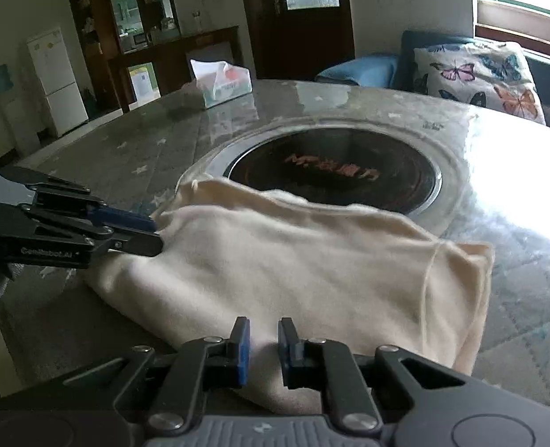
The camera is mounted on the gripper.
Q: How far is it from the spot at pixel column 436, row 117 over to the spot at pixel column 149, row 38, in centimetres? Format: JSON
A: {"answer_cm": 281.9}
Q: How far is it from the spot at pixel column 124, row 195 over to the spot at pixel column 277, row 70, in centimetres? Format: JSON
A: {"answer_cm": 250.9}
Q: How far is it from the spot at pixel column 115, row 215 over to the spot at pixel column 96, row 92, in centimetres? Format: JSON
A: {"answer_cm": 490.5}
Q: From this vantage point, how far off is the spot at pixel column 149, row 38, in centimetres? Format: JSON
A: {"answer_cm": 243.1}
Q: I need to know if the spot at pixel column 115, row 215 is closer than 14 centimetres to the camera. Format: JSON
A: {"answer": false}
